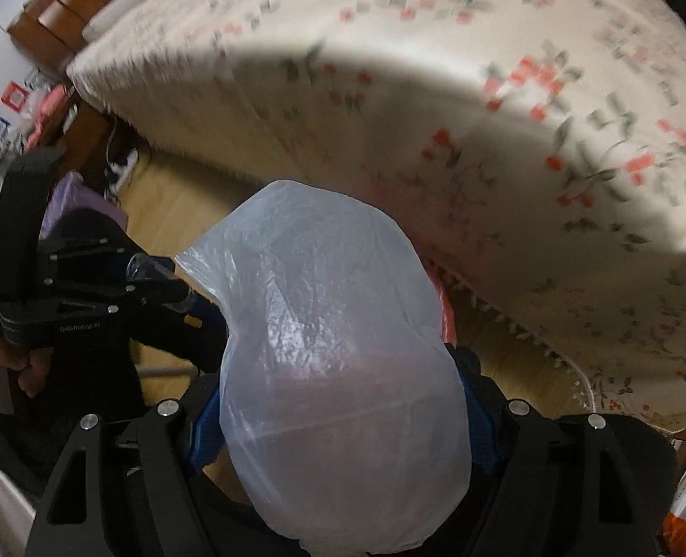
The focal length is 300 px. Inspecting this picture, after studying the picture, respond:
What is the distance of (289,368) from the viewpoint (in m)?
0.096

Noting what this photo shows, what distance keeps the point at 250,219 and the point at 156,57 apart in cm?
34.7

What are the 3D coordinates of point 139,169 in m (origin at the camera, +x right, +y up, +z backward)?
(-0.878, 0.467, -1.002)

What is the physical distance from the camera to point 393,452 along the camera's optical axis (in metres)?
0.083

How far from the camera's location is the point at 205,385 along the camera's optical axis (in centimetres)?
9.3

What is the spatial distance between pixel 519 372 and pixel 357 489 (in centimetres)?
60.7

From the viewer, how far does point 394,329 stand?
9.8 centimetres

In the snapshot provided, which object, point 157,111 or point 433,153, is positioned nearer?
point 433,153

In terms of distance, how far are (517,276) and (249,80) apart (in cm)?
29.1

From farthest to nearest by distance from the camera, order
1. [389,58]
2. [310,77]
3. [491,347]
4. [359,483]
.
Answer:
1. [491,347]
2. [310,77]
3. [389,58]
4. [359,483]

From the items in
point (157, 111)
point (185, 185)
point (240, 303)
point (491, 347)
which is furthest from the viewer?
point (185, 185)

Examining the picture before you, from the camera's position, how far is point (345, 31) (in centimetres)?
14.0

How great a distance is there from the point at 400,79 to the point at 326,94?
0.209 feet

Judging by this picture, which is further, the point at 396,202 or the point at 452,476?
the point at 396,202

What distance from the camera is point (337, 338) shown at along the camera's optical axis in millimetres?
98

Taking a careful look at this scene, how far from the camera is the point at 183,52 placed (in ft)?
0.695

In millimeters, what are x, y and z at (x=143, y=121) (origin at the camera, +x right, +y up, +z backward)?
(-519, 407, -562)

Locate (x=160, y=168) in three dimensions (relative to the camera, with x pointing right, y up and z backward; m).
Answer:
(-0.717, 0.432, -0.954)

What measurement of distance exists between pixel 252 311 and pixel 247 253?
0.023 metres

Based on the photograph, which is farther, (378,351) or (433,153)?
(433,153)

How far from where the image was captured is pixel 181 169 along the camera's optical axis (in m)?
0.915

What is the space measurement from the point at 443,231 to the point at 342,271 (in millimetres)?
180

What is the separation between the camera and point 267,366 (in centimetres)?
9.5
